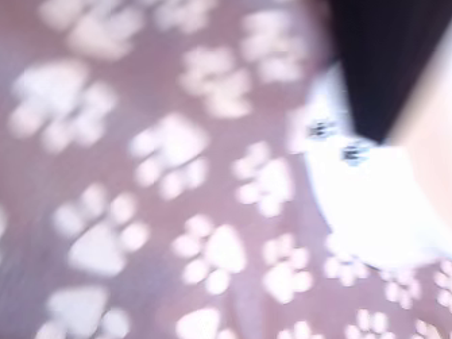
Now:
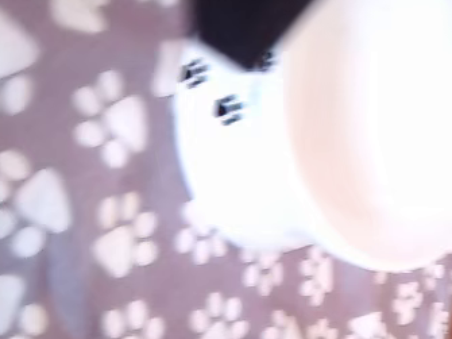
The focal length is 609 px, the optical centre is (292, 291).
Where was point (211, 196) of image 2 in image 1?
[348, 226]
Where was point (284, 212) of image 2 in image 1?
[412, 229]
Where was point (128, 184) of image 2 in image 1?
[283, 227]
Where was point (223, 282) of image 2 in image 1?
[369, 300]
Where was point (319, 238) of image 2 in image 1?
[446, 245]
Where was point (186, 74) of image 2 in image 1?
[314, 132]
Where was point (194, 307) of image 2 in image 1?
[348, 323]
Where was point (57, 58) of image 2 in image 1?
[221, 141]
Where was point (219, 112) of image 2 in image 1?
[346, 157]
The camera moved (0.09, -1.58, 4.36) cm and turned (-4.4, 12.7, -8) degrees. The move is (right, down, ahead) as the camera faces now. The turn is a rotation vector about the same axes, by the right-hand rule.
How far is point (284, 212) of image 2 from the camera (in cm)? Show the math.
In image 1: (412, 229)
Lens distortion: small
Corrected for the turn = (412, 229) rotated by (4.4, -12.7, 8) degrees = (287, 191)
Disparity in y = 191 - 212 = -21 px
Pixels from centre = 191 - 291 = -100 px
Depth = (focal length * move down - pixels from centre * move ahead) / disparity = (609 * (-1.58) - (-100) * 4.36) / (-21) = (-962.22 - (-436)) / (-21) = -526.22 / (-21) = 25.1 cm
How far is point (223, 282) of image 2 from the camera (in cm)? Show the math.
In image 1: (369, 300)
Lens distortion: small
Corrected for the turn = (369, 300) rotated by (4.4, -12.7, 8) degrees = (235, 254)
Disparity in y = 254 - 282 = -28 px
Pixels from centre = 254 - 291 = -37 px
Depth = (focal length * move down - pixels from centre * move ahead) / disparity = (609 * (-1.58) - (-37) * 4.36) / (-28) = (-962.22 - (-161.32)) / (-28) = -800.9 / (-28) = 28.6 cm
